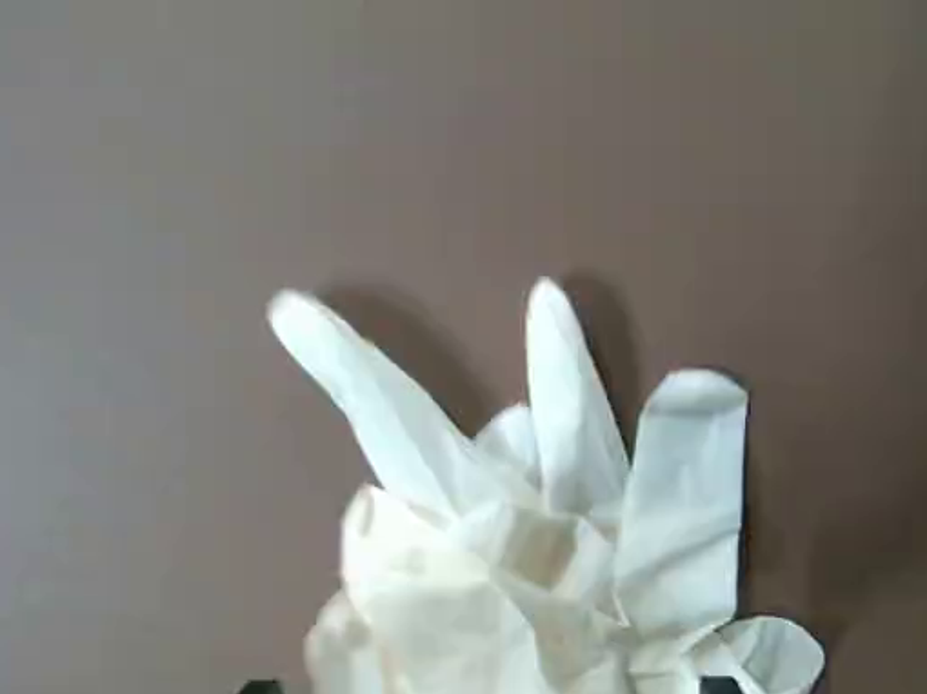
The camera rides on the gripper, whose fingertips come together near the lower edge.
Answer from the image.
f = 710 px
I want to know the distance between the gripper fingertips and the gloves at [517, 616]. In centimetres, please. 1.6 centimetres
